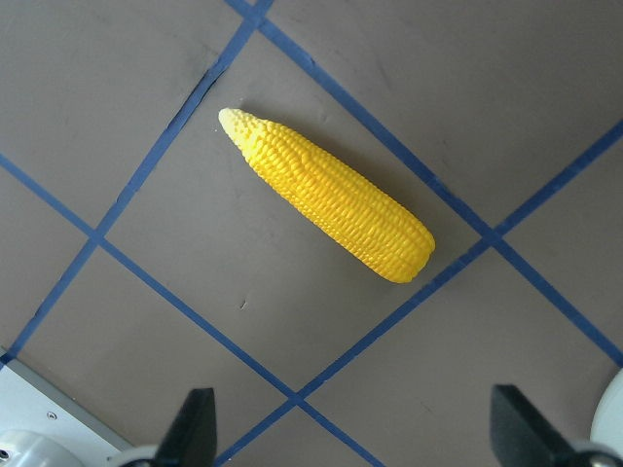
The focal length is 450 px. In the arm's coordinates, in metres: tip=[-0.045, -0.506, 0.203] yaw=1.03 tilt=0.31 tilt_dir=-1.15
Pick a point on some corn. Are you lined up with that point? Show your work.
Corn: at (329, 194)
Where the gripper would land: (374, 234)
Offset right in the image: about -0.031 m
Offset up in the image: about 0.029 m
Image right, in the arm's axes = (cos(yaw), sin(yaw)) = (cos(1.03), sin(1.03)) = (0.515, 0.857)
Image up, in the arm's axes = (-sin(yaw), cos(yaw)) = (-0.857, 0.515)
Move = offset right * image right + offset up * image up = -0.031 * (0.515, 0.857) + 0.029 * (-0.857, 0.515) = (-0.041, -0.012) m
Target = tip + move = (-0.045, -0.506) + (-0.041, -0.012) = (-0.086, -0.518) m
Length of the move = sqrt((-0.041)^2 + (-0.012)^2) = 0.043 m
Lined up (within 0.02 m)? 0.043 >= 0.02, so no
